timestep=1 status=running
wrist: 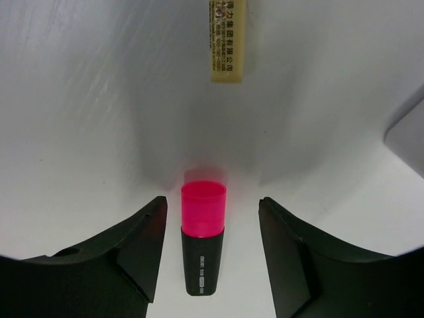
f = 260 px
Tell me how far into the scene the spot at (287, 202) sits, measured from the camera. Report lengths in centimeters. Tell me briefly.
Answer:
Depth: 17 cm.
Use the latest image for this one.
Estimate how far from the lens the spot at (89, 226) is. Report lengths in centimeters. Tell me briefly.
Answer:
Approximately 17 cm.
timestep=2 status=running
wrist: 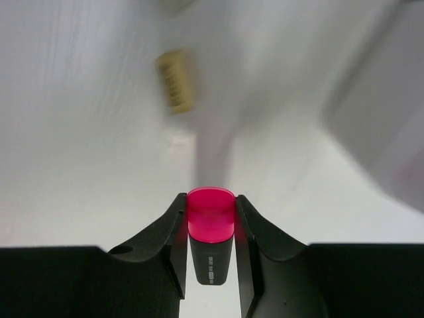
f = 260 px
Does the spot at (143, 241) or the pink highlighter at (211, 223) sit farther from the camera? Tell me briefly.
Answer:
Farther: the pink highlighter at (211, 223)
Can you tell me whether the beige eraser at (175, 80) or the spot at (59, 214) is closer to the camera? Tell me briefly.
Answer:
It looks like the beige eraser at (175, 80) is nearer.
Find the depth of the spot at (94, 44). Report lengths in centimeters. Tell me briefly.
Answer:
The spot at (94, 44) sits about 15 cm away.
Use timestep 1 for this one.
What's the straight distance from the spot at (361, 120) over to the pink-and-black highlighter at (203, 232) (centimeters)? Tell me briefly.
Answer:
My estimate is 11 cm.
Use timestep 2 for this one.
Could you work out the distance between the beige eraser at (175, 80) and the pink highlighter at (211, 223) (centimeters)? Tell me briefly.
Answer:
Best guess: 8 cm.
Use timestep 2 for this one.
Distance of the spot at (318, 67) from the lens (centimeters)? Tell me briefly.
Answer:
The camera is 17 cm from the spot at (318, 67).
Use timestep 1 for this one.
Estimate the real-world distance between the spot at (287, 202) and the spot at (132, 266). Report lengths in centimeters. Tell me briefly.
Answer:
Roughly 11 cm in a straight line.
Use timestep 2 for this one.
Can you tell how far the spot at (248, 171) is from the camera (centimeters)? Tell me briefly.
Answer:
Close to 20 cm.
